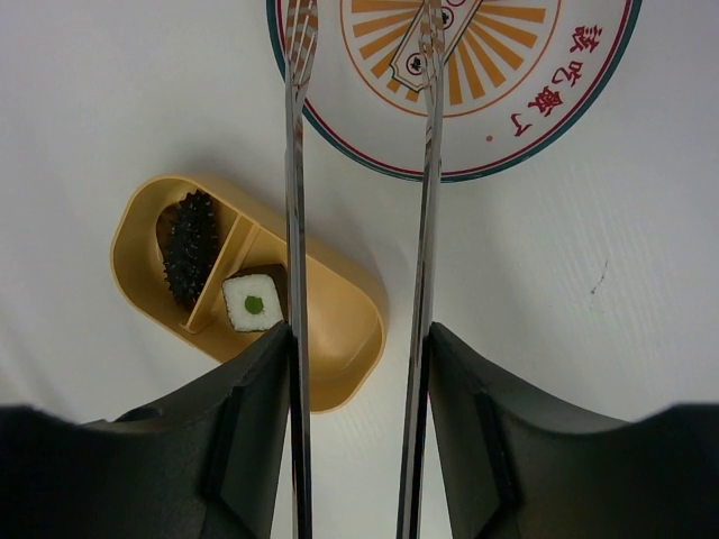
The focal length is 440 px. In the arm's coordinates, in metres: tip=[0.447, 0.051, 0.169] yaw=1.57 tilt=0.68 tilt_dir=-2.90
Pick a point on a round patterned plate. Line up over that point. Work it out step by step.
Round patterned plate: pixel (530, 62)
Spot straight below the gripper: (405, 254)
Offset right in the picture ~ 0.072 m
Offset up in the picture ~ 0.115 m
Picture right, in the arm's axes = (cos(yaw), sin(yaw)) = (cos(1.57), sin(1.57)) = (0.001, 1.000)
Picture up, in the arm's axes = (-sin(yaw), cos(yaw)) = (-1.000, 0.001)
Move = offset right * picture right + offset up * picture up = 0.072 * (0.001, 1.000) + 0.115 * (-1.000, 0.001) = (-0.115, 0.072) m
New position = tip + move = (0.447, 0.051) + (-0.115, 0.072) = (0.332, 0.123) m
Distance to move = sqrt((-0.115)**2 + 0.072**2) = 0.136 m
Already lined up (within 0.02 m)? 0.136 >= 0.02, so no
